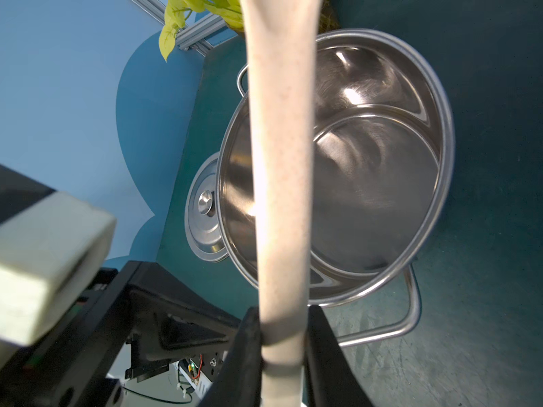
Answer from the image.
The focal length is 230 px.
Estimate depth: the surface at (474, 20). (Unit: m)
Roughly 0.295 m
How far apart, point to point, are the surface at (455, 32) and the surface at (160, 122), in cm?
Roughly 72.4 cm
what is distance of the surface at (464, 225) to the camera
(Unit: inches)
Roughly 10.7 in
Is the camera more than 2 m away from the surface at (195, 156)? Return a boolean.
False
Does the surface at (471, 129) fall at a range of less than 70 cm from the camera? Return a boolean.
True
